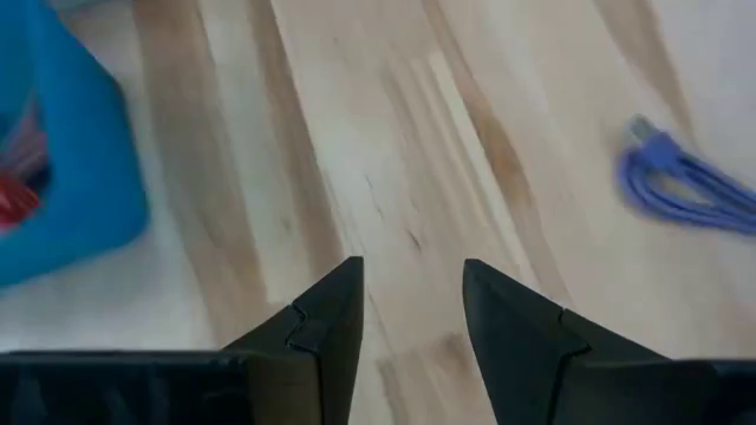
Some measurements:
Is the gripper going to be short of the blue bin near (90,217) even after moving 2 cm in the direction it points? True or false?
True
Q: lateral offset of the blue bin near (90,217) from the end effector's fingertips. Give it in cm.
Left 13.7 cm
